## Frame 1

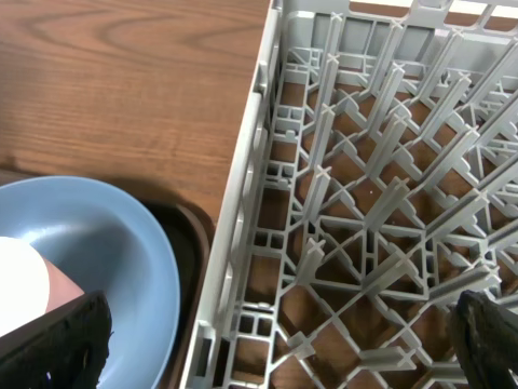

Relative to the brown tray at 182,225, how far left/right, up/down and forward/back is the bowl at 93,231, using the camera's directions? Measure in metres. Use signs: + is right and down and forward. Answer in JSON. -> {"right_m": -0.073, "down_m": 0.005, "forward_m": -0.008}
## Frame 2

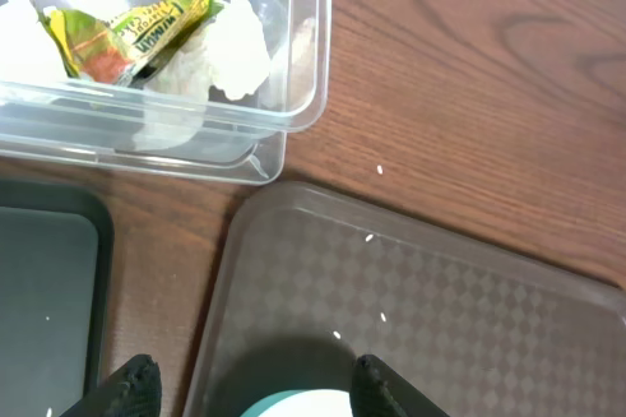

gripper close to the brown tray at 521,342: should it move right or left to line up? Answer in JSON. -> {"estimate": "right"}
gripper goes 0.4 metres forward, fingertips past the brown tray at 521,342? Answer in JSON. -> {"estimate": true}
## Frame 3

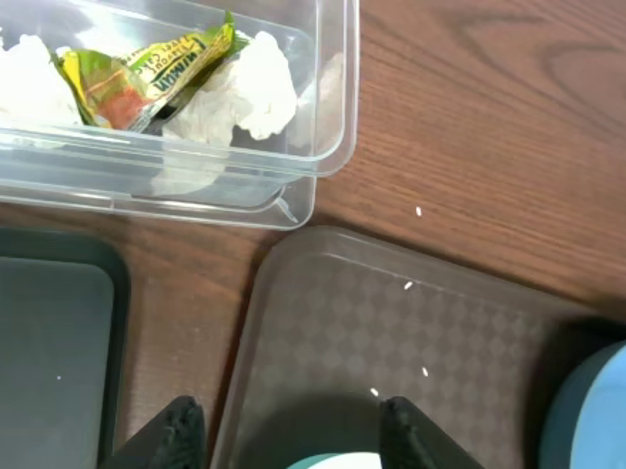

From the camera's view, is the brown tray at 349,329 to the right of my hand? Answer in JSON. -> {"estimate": true}
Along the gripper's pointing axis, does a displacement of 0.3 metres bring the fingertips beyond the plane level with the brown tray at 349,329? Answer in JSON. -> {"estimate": true}
